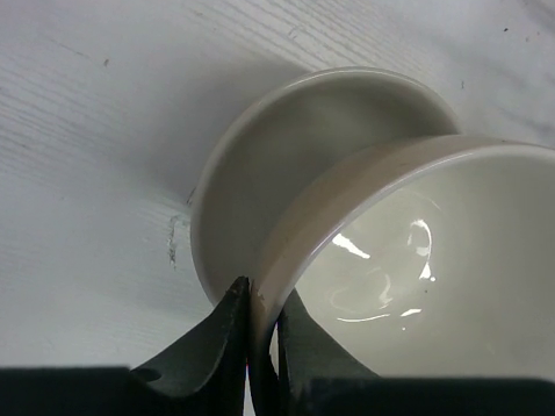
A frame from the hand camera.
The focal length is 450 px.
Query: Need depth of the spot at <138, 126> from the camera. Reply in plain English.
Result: The spot at <138, 126> lies at roughly 19.7 cm from the camera.
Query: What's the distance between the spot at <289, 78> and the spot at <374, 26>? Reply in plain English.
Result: The straight-line distance between the spot at <289, 78> and the spot at <374, 26> is 4.6 cm.
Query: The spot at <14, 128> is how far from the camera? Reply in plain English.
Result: Looking through the camera, the spot at <14, 128> is about 18.5 cm away.
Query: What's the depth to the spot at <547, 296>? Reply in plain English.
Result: Relative to the camera, the spot at <547, 296> sits at a depth of 14.7 cm.
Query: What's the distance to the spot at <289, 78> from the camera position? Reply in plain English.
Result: The estimated depth of the spot at <289, 78> from the camera is 20.6 cm.
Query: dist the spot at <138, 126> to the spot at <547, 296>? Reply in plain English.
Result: In the real scene, the spot at <138, 126> and the spot at <547, 296> are separated by 17.0 cm, point to point.
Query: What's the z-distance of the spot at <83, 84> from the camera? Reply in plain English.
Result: The spot at <83, 84> appears at a camera distance of 18.6 cm.
